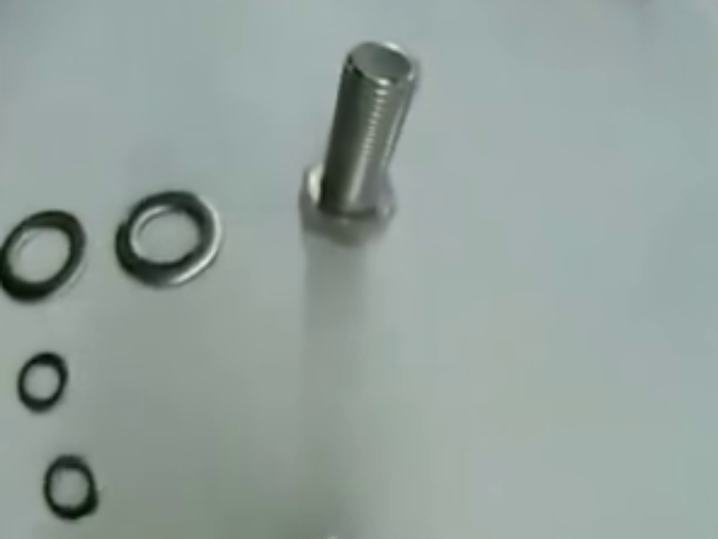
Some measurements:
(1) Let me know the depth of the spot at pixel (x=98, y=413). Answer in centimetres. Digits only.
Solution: 13.1
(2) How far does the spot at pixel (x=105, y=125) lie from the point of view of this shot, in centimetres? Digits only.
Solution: 18.0
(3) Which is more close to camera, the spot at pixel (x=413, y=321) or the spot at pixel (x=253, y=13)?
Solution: spot at pixel (x=413, y=321)
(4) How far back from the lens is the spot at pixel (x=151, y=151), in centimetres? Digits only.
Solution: 17.7
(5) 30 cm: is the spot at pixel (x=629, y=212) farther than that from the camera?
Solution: No.
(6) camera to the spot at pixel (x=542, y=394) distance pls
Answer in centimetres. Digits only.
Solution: 16.0
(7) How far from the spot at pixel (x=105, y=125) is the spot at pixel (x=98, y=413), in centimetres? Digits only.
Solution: 11.4
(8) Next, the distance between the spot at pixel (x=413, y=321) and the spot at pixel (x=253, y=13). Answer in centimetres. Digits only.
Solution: 16.9
